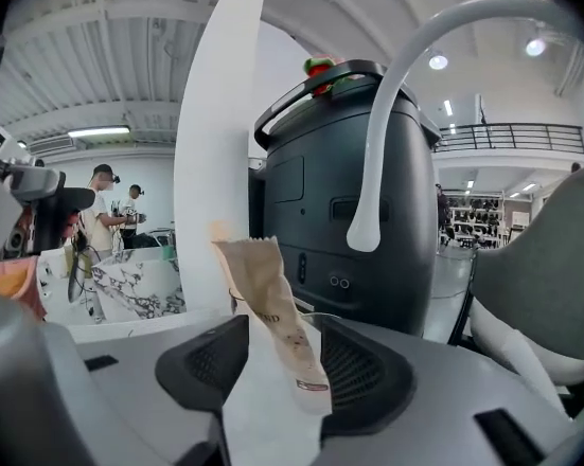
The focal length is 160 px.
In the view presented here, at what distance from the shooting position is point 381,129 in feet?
0.357

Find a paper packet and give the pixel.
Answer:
[273, 309]

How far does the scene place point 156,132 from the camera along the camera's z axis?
100.97 inches

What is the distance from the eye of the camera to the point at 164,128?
249.9 cm

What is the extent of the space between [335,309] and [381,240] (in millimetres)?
196

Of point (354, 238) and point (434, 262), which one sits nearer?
point (354, 238)

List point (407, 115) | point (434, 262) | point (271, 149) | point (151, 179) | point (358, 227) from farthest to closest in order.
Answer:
point (151, 179), point (271, 149), point (434, 262), point (407, 115), point (358, 227)

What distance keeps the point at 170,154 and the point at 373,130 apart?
15.263 ft

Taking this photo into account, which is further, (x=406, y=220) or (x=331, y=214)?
(x=331, y=214)

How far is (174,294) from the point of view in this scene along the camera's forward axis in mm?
660

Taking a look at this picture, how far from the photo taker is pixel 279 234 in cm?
50.9

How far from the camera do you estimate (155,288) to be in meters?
0.601

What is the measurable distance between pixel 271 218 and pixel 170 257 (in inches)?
22.70

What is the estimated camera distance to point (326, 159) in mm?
357

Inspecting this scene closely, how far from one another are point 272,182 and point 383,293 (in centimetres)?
45.2

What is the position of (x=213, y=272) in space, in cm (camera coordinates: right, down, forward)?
(-25.7, 13.0, 48.4)

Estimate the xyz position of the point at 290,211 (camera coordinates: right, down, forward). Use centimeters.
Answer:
(-0.3, -6.3, 45.7)

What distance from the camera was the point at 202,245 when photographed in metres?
0.459
